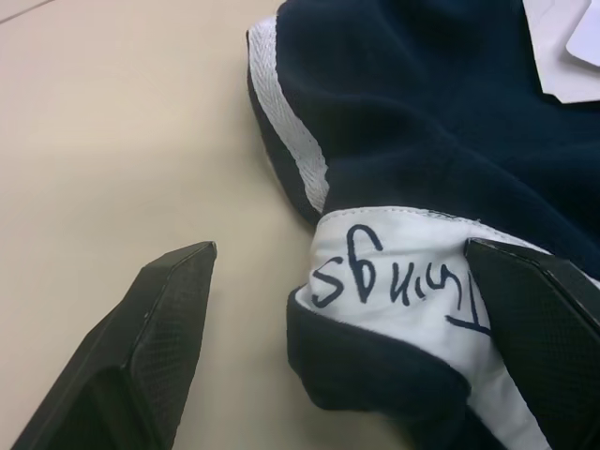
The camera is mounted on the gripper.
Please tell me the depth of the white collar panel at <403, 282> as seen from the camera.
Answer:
Around 0.087 metres
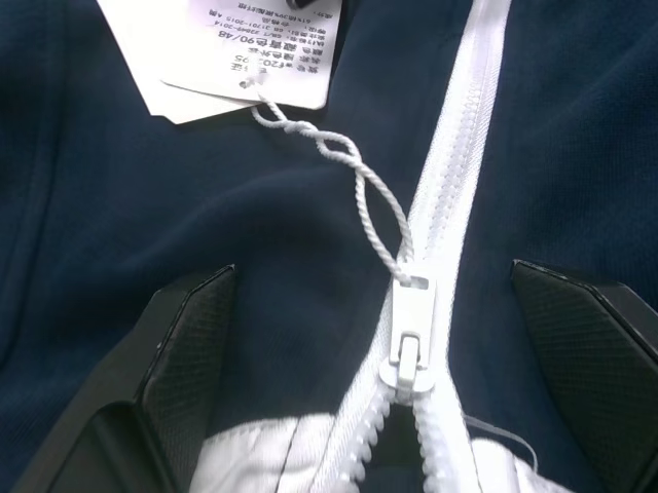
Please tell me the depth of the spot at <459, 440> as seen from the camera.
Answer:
Around 0.076 metres
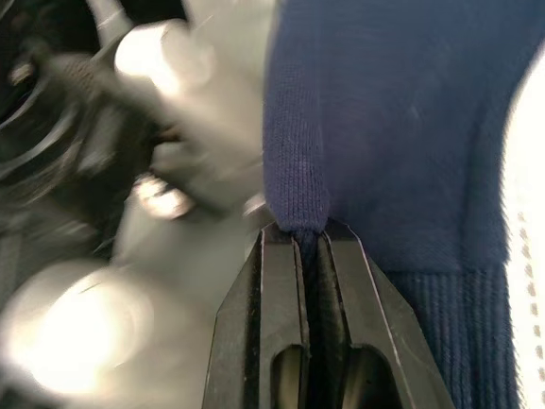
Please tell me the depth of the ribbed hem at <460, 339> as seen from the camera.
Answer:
Around 0.078 metres
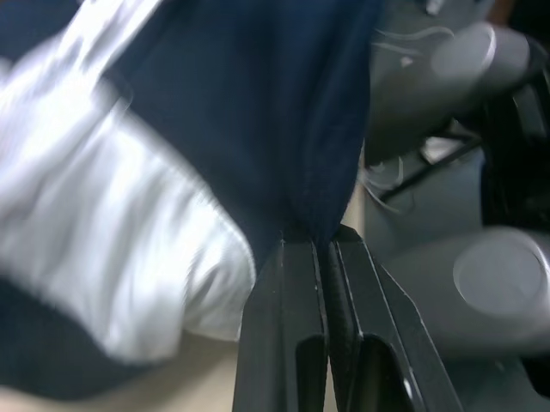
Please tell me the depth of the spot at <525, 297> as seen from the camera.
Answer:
Around 0.232 metres
